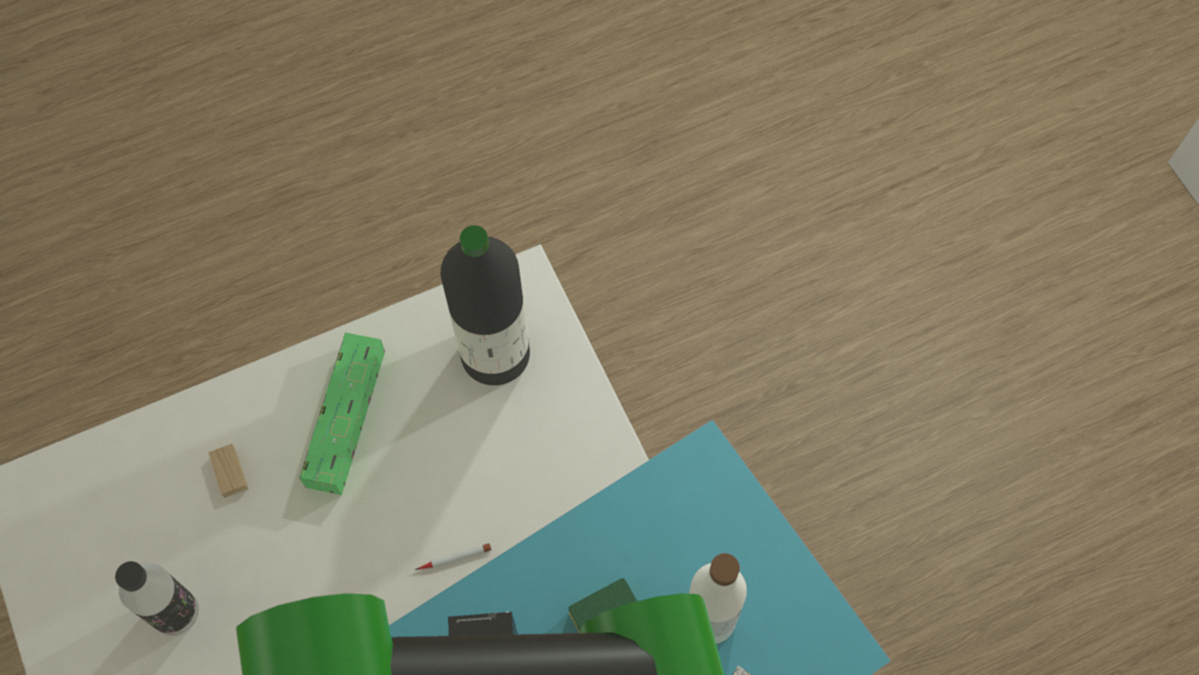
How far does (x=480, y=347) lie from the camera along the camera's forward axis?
1655 mm

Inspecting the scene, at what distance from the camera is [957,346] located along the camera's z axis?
8.214 ft

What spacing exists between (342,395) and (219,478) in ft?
0.578

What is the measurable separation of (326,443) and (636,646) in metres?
0.813

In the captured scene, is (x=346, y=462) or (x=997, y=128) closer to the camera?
(x=346, y=462)

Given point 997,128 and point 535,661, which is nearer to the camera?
point 535,661

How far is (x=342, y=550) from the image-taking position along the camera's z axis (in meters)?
1.678

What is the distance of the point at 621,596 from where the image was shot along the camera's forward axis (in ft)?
5.335

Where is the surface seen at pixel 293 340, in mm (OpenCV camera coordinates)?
(-546, 5, 2516)

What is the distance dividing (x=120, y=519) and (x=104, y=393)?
843 millimetres

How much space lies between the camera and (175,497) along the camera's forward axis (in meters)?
1.706

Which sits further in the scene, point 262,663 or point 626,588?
point 626,588

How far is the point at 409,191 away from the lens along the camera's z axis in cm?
263.8

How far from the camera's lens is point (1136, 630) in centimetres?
229.8

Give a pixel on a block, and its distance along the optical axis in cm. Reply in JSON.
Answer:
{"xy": [228, 470], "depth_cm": 170.3}

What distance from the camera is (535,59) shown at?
2.756 m

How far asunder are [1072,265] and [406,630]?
1503mm

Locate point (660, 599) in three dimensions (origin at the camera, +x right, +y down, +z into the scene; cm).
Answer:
(4.2, 18.1, 97.8)
